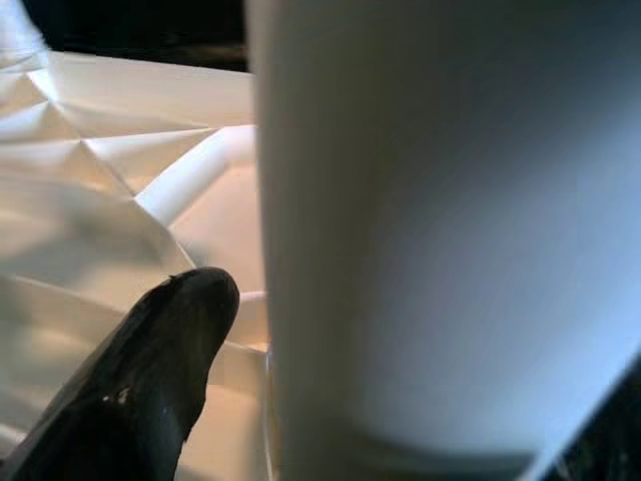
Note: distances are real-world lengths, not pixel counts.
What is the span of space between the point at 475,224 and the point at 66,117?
1.022 ft

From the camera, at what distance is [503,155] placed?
52mm

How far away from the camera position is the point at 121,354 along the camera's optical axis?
0.063 metres

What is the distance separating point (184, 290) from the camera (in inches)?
3.11

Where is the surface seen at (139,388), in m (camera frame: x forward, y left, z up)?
(0.061, 0.028, -0.023)

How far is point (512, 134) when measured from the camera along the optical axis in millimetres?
52

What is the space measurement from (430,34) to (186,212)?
0.170 m

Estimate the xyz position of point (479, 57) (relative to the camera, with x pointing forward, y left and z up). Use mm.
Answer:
(54, -21, 24)

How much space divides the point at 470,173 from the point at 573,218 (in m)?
0.014

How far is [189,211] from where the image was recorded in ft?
0.673

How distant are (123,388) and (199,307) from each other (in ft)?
0.076

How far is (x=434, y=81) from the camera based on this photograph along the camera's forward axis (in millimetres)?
57

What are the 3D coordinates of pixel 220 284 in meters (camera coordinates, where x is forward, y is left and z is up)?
(0.091, 0.022, -0.011)

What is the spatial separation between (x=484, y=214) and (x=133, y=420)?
0.057 meters

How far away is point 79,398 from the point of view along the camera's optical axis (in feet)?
0.189

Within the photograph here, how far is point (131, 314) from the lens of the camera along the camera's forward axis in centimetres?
7.2

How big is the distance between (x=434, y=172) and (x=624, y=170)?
23 millimetres

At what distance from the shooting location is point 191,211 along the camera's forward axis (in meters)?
0.205
